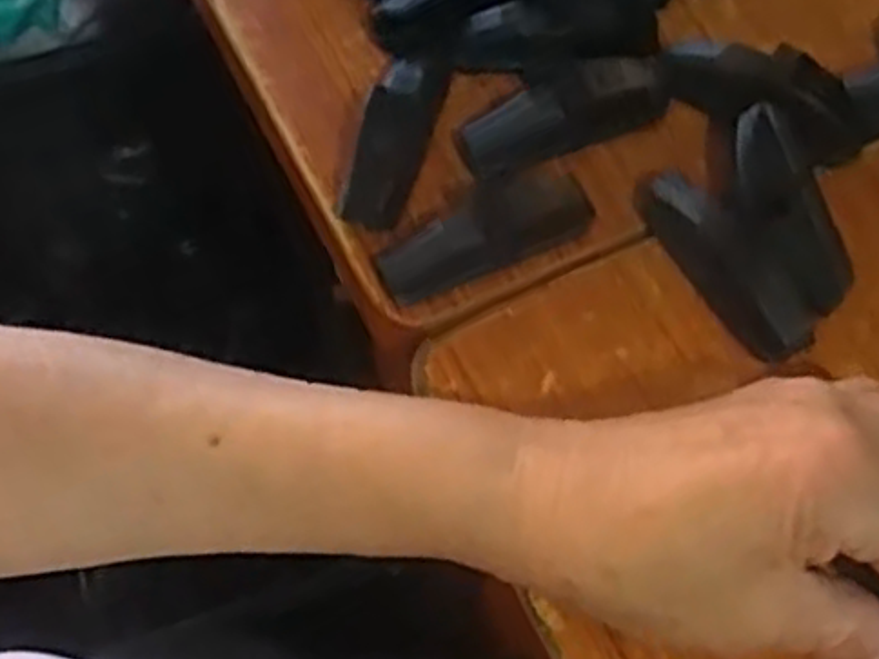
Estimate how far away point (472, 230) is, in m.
0.35
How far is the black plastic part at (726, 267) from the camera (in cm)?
36.3
